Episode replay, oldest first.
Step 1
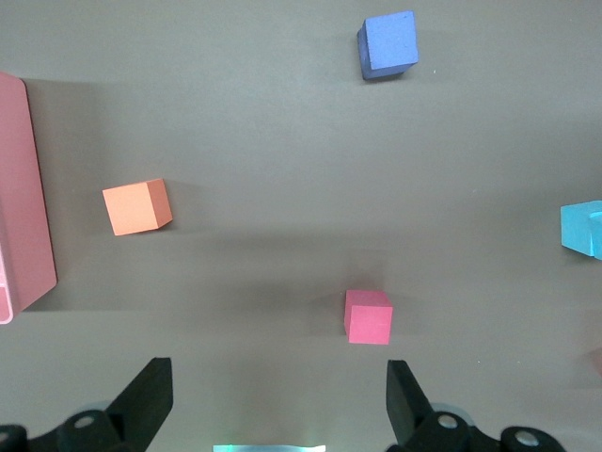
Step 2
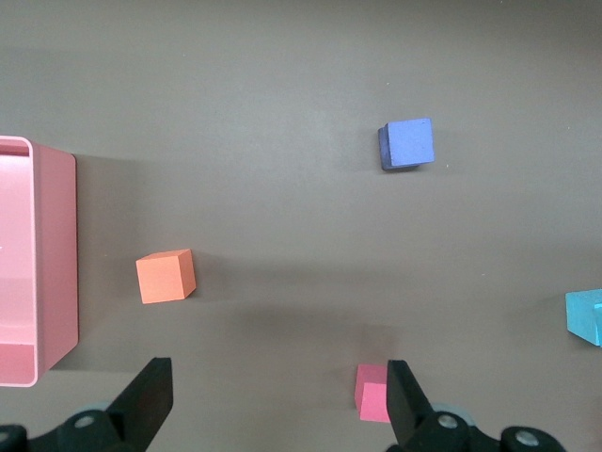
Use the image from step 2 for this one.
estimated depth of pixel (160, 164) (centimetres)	54.2
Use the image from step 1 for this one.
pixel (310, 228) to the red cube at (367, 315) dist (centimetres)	14.9
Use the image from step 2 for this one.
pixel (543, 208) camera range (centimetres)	55.4
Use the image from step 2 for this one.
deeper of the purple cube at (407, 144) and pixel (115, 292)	pixel (115, 292)
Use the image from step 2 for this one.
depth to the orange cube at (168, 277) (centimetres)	49.9
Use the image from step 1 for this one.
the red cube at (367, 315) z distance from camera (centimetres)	51.1
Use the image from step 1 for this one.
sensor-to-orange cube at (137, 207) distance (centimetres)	46.9
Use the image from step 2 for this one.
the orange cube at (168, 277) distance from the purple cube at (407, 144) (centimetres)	37.0
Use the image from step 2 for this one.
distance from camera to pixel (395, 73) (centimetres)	53.1
